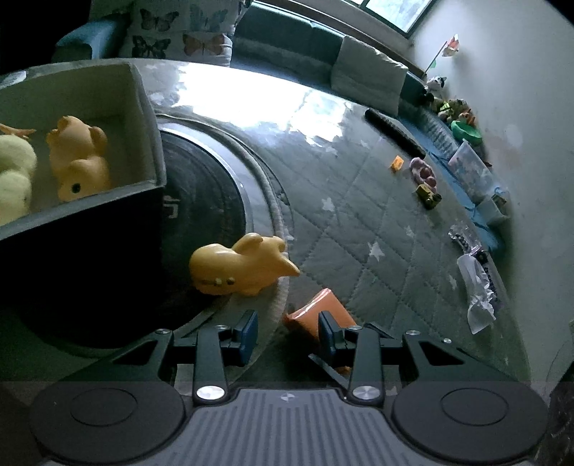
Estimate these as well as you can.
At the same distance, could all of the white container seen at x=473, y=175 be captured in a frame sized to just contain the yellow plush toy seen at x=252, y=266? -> no
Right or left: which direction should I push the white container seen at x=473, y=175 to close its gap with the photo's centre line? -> left
